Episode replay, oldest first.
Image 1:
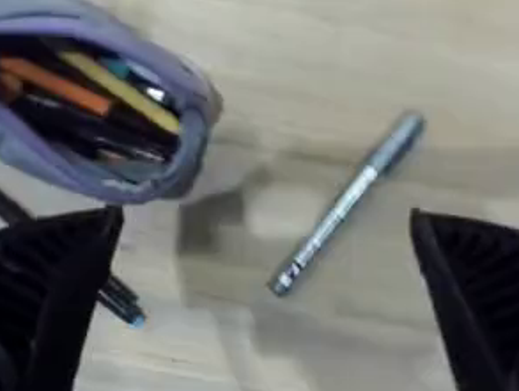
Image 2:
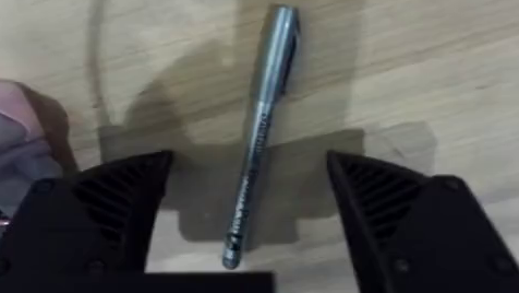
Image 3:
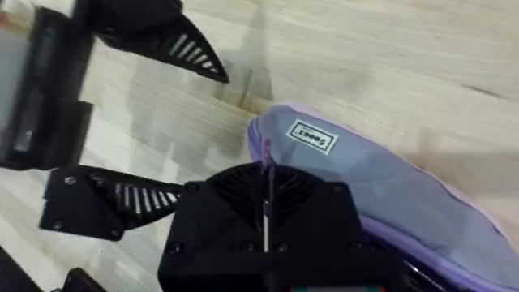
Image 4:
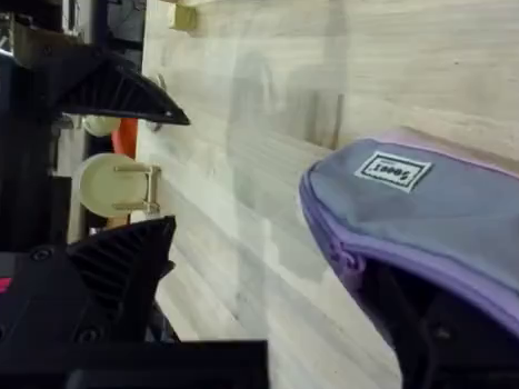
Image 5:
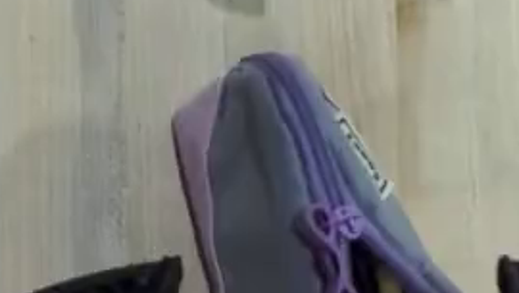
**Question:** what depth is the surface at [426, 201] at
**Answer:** 358 mm

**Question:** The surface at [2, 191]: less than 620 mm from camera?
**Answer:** yes

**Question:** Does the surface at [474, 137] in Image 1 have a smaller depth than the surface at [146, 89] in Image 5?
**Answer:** no

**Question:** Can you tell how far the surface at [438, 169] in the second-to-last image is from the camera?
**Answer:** 220 mm

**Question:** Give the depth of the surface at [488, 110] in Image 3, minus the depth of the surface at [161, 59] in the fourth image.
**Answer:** -455 mm

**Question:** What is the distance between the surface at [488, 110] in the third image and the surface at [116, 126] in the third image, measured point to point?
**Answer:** 425 mm

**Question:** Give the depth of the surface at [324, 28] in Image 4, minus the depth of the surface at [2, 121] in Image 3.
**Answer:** 171 mm

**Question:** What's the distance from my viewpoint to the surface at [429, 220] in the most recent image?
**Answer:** 357 mm

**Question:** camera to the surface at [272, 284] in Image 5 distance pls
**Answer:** 269 mm

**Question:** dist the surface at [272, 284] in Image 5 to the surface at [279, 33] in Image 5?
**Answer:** 138 mm

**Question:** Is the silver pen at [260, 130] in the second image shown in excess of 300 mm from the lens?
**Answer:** no

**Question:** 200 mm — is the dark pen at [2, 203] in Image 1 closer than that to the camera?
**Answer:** no

